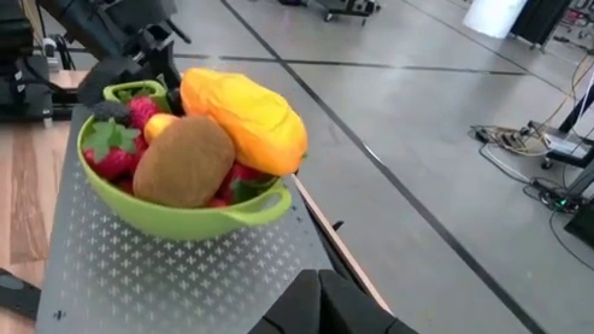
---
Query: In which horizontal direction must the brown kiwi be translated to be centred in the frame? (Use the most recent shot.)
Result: right
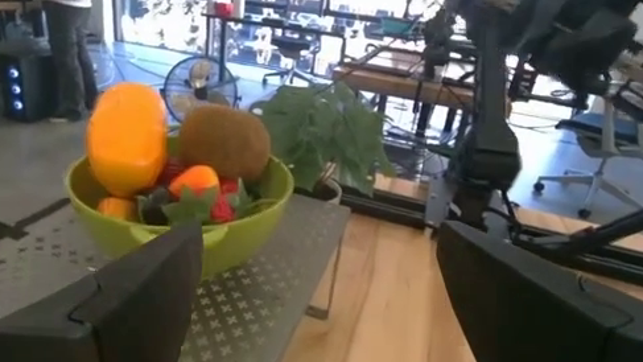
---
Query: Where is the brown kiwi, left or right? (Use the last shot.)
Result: left
